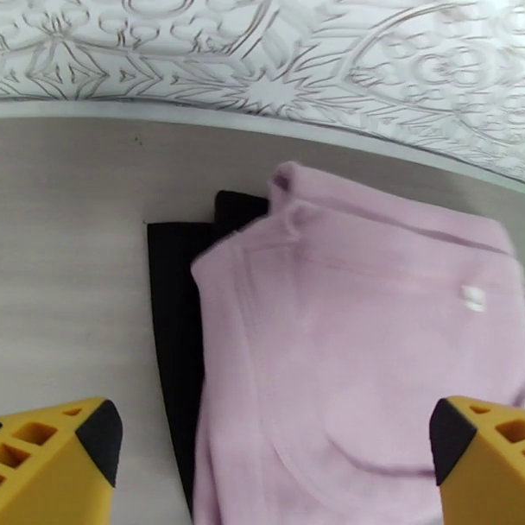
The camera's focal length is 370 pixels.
Compared with the fingertips, the black garment at pixel (171,294) sits off to the side by 4.6 cm to the left.
Measured from the fingertips, the pink shirt at pixel (364,345) is 8.6 cm away.
The forward offset of the black garment at pixel (171,294) from the gripper's fingertips along the gripper's axis is 8.0 cm.
